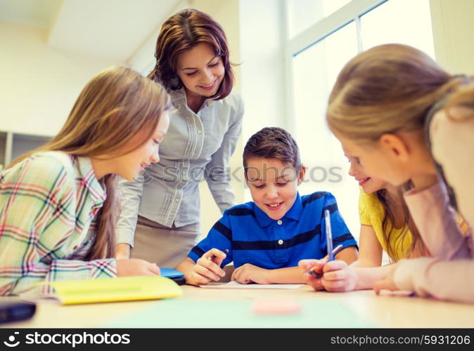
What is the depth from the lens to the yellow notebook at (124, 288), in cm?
66.4
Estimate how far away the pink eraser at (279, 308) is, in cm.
53.8
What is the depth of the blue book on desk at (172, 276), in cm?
110.4
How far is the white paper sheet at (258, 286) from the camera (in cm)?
96.4
